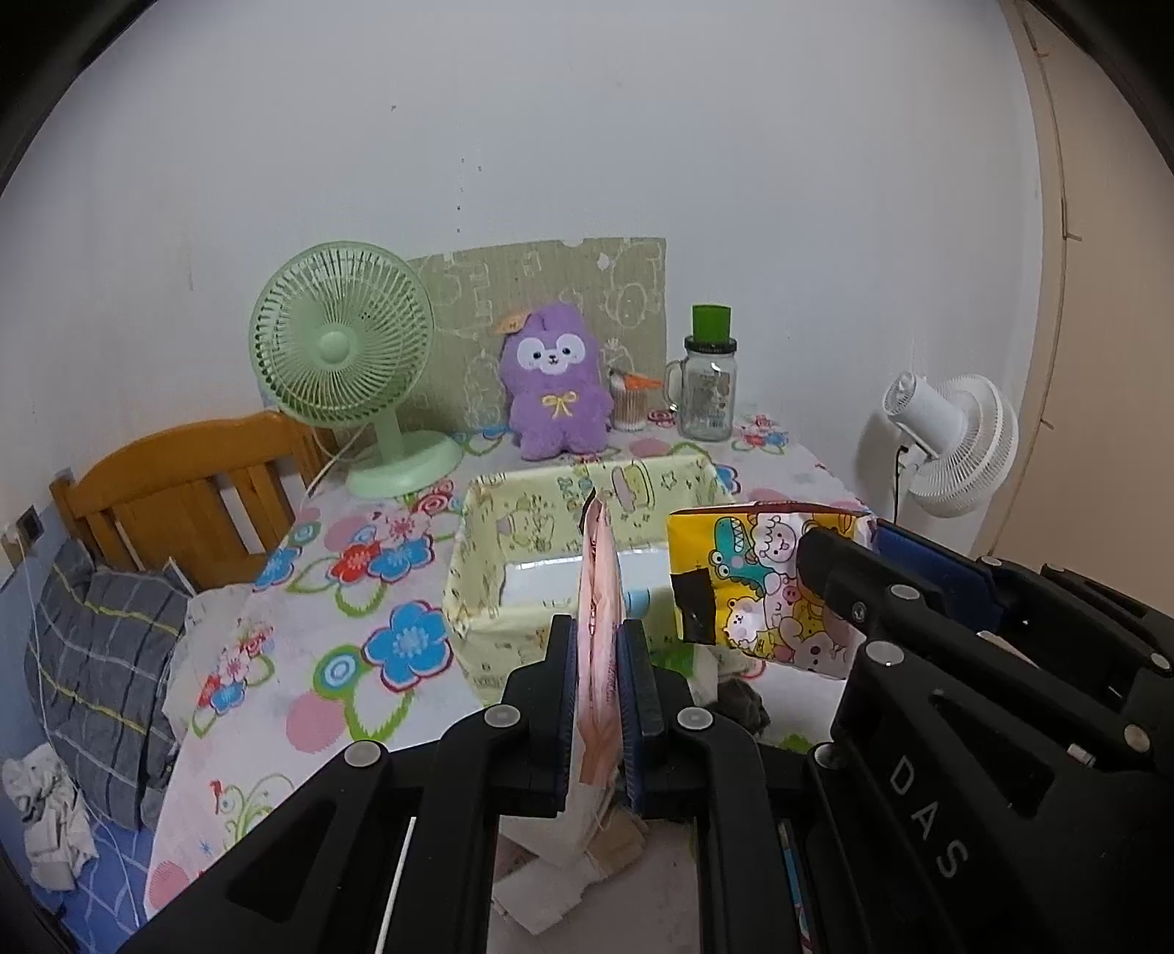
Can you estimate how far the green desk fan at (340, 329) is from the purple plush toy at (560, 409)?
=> 28.9cm
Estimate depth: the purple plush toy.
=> 56.5cm
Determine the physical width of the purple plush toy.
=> 12.4cm
